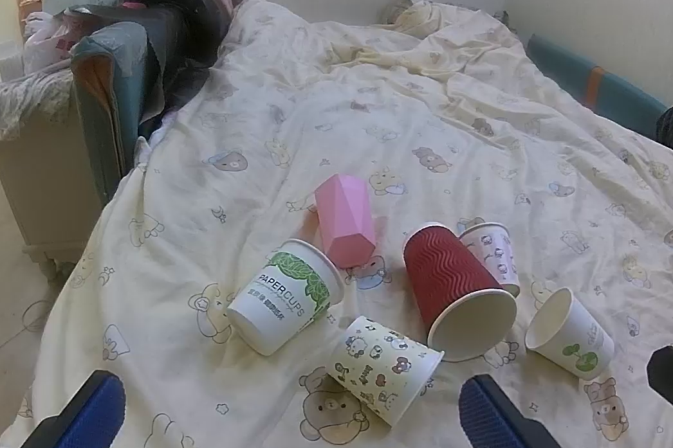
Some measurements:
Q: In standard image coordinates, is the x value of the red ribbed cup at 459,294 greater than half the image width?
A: yes
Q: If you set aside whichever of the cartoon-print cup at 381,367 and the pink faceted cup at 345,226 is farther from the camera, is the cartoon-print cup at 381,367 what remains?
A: yes
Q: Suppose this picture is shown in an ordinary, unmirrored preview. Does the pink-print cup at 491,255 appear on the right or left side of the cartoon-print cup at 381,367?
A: right
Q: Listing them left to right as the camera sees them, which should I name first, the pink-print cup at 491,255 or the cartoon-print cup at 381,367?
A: the cartoon-print cup
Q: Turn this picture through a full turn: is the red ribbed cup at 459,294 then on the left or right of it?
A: right
